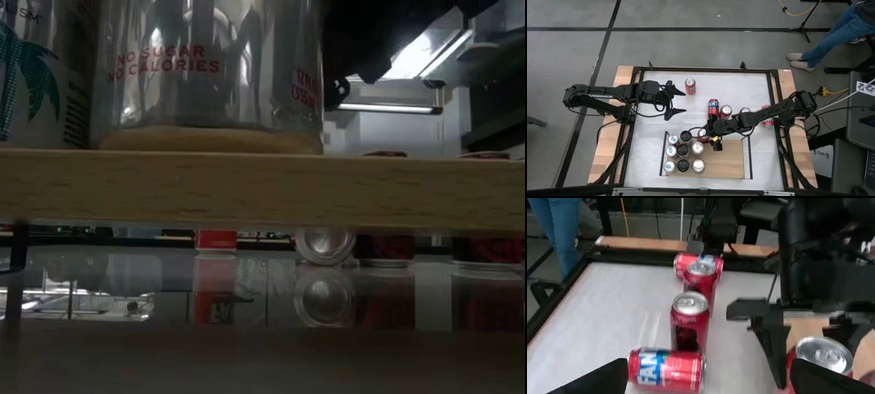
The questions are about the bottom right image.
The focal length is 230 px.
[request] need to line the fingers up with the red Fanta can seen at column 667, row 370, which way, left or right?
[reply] left
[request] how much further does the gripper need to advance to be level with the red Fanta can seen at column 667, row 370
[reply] about 20.5 centimeters
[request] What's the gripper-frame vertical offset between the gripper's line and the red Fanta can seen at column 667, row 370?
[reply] down: 12.2 centimeters
